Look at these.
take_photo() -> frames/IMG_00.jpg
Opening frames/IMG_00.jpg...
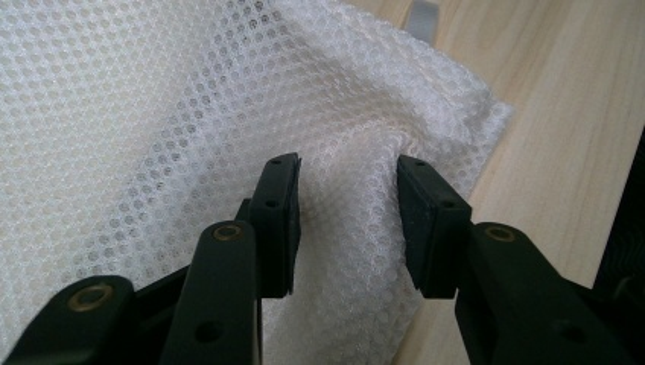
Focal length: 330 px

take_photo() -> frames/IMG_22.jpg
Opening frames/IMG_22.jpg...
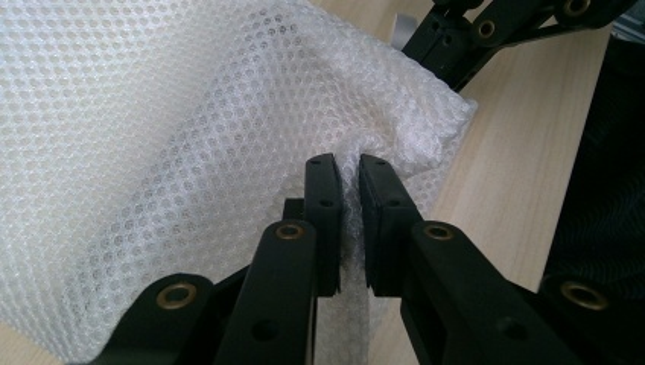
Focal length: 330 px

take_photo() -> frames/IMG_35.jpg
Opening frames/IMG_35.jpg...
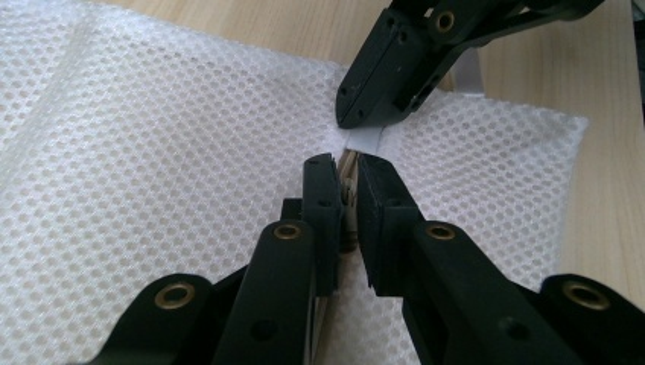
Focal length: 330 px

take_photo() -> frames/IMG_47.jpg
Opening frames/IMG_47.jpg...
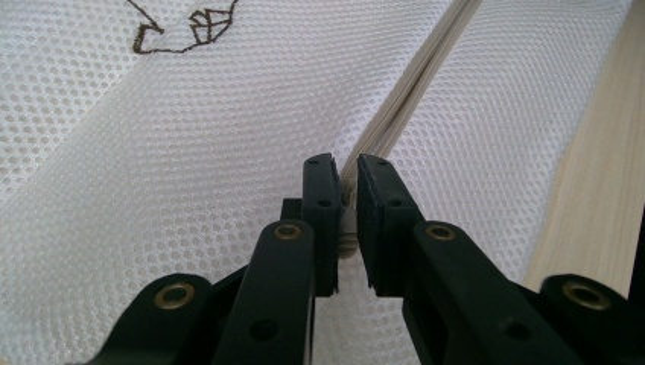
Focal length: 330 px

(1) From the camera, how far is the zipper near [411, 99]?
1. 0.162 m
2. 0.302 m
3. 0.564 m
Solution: 1
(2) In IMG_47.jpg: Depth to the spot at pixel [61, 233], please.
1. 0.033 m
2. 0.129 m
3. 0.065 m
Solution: 2
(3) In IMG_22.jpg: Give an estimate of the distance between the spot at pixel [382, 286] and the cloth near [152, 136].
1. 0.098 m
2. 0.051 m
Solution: 1
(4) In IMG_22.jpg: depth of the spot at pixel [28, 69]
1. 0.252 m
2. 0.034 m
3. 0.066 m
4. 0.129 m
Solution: 4
